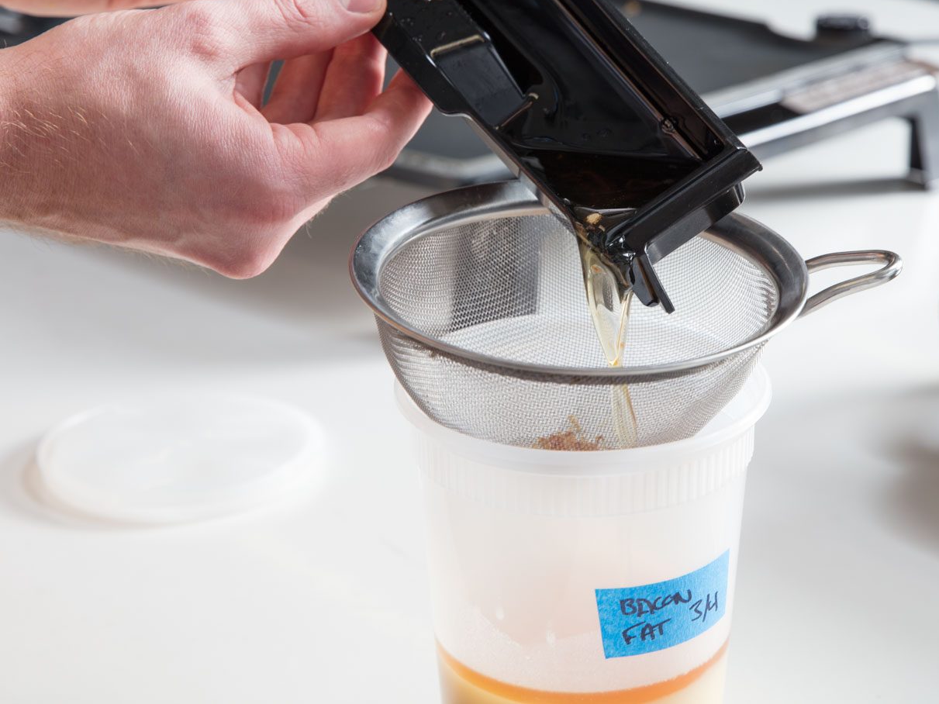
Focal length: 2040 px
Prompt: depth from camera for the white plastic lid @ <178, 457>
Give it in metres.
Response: 0.865

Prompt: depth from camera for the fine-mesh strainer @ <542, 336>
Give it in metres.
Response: 0.739

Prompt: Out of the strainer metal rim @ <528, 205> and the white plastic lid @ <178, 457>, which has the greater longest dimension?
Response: strainer metal rim

